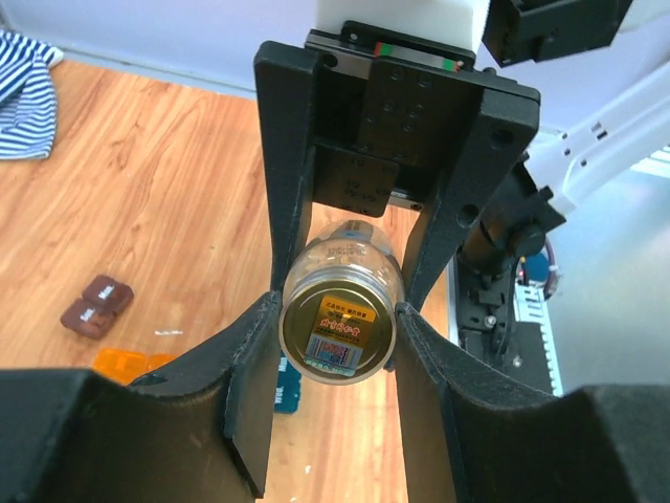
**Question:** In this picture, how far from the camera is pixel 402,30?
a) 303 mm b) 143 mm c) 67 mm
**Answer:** b

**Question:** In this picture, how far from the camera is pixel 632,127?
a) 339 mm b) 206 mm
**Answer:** a

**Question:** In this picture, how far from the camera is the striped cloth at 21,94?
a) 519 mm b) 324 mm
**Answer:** a

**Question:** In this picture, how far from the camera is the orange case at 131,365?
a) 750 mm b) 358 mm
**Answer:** b

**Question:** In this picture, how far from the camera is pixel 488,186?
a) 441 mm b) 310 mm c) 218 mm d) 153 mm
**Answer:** d

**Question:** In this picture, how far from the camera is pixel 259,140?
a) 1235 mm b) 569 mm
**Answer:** b

